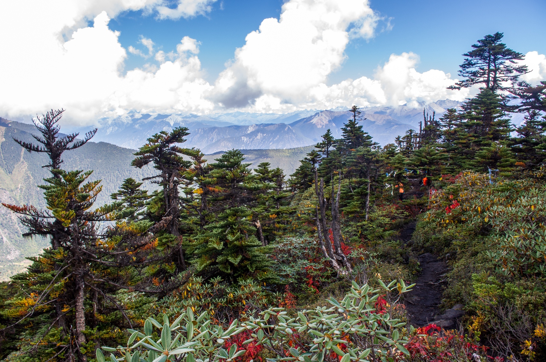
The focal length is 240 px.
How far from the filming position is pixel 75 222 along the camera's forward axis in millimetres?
7102

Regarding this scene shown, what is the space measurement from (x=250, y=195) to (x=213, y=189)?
193cm

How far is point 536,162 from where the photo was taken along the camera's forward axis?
11.4m

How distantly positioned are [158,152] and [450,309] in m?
16.6

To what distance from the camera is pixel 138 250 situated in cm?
823

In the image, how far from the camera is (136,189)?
2962 cm

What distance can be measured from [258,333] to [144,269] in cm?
1481

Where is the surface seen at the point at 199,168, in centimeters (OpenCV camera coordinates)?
(-525, -92, 1733)

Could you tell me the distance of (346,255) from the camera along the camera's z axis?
12.3 metres

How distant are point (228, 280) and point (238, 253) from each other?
1533 mm

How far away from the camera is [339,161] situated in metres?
29.4

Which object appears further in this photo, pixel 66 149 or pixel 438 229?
pixel 438 229

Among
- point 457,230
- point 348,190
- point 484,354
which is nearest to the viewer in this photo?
point 484,354

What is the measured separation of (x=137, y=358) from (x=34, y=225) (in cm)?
744

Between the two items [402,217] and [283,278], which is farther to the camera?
[402,217]

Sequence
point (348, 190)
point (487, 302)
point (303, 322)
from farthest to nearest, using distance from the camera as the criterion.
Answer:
point (348, 190)
point (487, 302)
point (303, 322)

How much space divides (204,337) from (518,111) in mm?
38060

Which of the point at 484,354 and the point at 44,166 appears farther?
the point at 44,166

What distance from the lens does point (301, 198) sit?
28828 millimetres

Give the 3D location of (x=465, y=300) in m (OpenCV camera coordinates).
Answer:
(5.01, 3.11, 6.35)

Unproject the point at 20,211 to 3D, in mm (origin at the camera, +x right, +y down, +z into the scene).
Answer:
(-6714, 807, 6461)

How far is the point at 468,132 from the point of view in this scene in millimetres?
24797

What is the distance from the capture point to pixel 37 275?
7.10m
